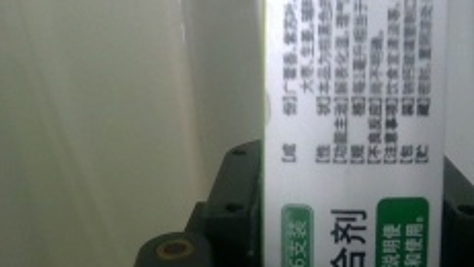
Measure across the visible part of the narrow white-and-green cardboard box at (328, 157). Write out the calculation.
Actual size ≈ 2.8 cm
Endpoints: (266, 157), (442, 158)
Size in pixels = √((442 − 266)² + (158 − 157)²) = 176 px
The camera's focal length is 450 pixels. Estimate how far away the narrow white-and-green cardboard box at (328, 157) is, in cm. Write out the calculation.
Depth = focal length × actual size ÷ size in pixels = 450 × 2.8 ÷ 176 = 7.2 cm
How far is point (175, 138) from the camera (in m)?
0.180
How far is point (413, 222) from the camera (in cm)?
7.2
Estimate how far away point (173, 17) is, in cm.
17.0
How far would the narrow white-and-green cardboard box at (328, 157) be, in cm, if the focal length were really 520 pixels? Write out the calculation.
Depth = focal length × actual size ÷ size in pixels = 520 × 2.8 ÷ 176 = 8.3 cm
